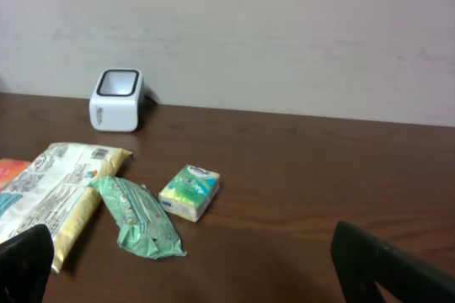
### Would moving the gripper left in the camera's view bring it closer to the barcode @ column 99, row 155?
yes

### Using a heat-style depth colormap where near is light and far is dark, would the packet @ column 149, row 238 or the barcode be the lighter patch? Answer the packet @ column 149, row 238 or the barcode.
the packet

